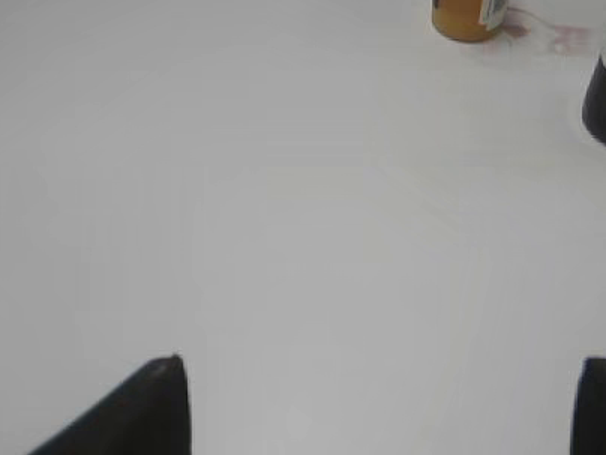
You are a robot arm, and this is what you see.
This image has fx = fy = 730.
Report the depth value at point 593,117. Roughly 44.0cm from the viewpoint.
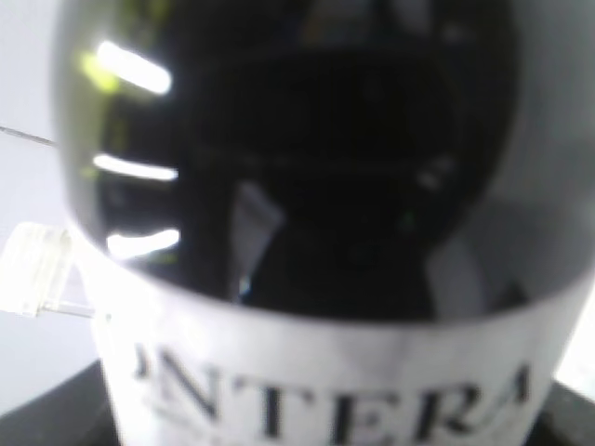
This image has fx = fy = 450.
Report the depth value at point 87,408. Roughly 7.1cm from the viewpoint.
